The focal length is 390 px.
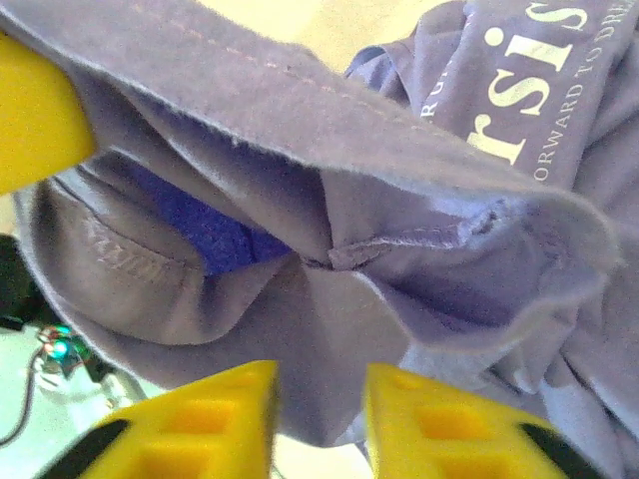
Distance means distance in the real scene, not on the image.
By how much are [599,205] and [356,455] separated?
8.33 inches

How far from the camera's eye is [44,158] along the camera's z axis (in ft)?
0.202

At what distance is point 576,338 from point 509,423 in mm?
167

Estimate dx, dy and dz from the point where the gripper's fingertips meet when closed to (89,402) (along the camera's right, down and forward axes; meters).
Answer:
(-0.245, 0.141, 0.321)

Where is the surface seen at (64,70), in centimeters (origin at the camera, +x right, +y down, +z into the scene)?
(-4.0, -2.7, 6.1)

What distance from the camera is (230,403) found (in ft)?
0.232

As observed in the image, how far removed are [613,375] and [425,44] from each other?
227 mm

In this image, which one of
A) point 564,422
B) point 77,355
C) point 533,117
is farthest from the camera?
point 77,355

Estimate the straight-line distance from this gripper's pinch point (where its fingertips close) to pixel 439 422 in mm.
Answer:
30

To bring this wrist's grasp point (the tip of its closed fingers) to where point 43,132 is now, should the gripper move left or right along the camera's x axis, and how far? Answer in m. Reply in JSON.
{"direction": "left", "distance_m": 0.043}

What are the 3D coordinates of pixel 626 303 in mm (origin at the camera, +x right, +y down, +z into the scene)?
(153, 32, 192)

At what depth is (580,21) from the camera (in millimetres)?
219

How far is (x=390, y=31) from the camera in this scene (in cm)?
38.0

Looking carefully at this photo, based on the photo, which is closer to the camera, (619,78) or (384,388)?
(384,388)

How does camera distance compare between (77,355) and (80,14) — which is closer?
(80,14)

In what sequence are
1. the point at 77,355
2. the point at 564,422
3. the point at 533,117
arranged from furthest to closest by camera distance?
the point at 77,355, the point at 533,117, the point at 564,422

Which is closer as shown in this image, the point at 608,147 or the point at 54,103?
the point at 54,103

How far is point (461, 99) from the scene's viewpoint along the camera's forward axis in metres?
0.236

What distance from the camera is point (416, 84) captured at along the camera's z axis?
263 millimetres

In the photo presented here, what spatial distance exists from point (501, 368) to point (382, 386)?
163 millimetres

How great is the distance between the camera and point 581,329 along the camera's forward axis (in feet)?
0.643

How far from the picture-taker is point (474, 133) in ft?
0.773

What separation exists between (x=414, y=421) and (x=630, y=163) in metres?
0.212

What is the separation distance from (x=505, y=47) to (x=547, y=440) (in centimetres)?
23.5

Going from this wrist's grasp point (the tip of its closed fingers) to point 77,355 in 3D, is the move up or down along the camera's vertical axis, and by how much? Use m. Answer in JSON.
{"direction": "down", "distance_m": 0.097}

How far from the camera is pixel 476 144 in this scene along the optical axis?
0.235 metres

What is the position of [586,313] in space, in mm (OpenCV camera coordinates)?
(135, 37, 196)
